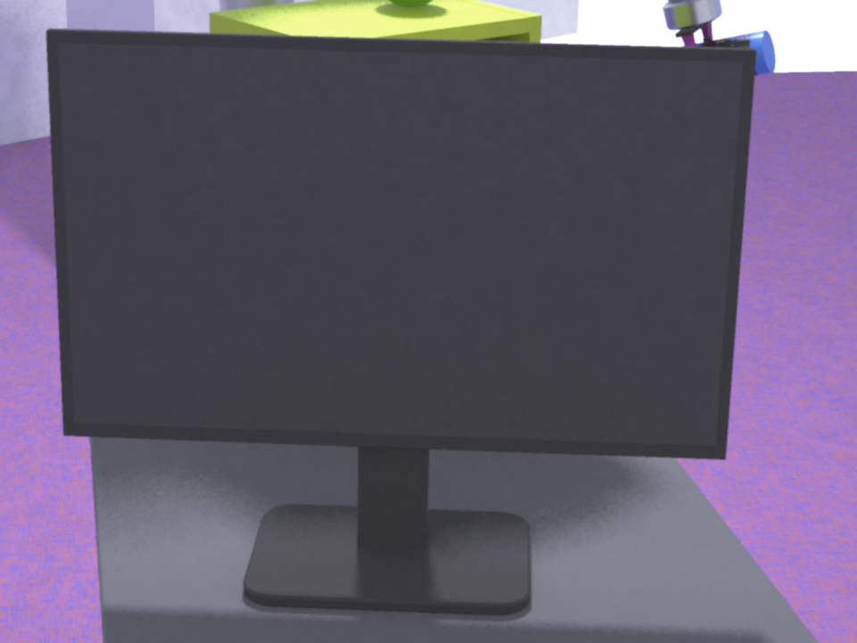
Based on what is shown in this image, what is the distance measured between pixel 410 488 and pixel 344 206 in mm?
236

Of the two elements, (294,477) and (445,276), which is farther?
(294,477)

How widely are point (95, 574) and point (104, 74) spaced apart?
1.788 meters

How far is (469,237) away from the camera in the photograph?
4.824ft

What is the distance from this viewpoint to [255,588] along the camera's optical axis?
1495 millimetres

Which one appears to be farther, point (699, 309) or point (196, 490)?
point (196, 490)

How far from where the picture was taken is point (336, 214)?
4.821 feet

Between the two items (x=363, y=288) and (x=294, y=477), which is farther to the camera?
(x=294, y=477)

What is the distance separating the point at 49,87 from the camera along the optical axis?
1448 millimetres

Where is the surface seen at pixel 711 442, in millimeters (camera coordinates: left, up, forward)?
(-218, -93, 1515)

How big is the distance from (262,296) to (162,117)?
155mm

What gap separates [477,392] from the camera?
4.955ft

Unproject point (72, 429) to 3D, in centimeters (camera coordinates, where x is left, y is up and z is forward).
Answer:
(27.7, -8.4, 153.6)

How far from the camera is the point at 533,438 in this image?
59.87 inches

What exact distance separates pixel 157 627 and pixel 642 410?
40.0 centimetres

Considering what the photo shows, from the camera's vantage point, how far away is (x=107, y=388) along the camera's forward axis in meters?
1.523

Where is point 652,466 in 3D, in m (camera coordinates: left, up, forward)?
(-0.199, -0.129, 1.759)

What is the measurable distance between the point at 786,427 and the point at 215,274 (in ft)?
7.979

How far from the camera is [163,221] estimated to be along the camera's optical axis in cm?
147.7

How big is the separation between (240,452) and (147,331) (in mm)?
290

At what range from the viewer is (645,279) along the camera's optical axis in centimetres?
147.5
